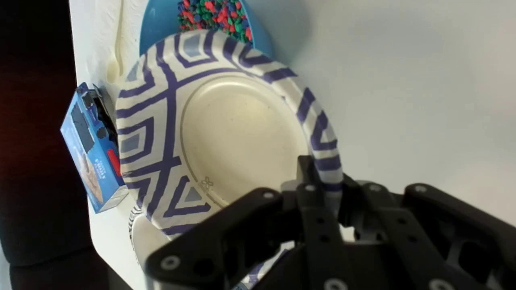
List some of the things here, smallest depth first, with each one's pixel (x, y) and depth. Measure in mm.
blue bowl: [160, 21]; 329 mm
white plastic spoon: [114, 68]; 501 mm
blue cardboard box: [88, 131]; 528 mm

